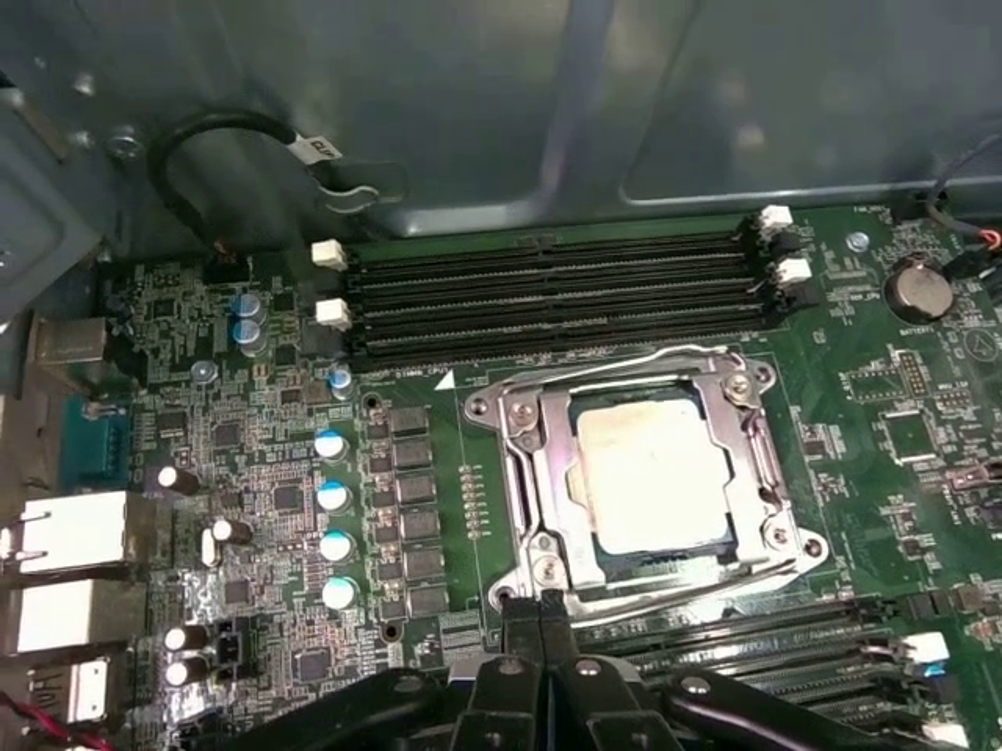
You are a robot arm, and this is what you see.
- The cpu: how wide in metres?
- roughly 0.045 m
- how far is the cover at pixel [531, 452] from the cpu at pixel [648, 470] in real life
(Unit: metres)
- roughly 0.035 m
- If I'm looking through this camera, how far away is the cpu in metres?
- roughly 0.182 m
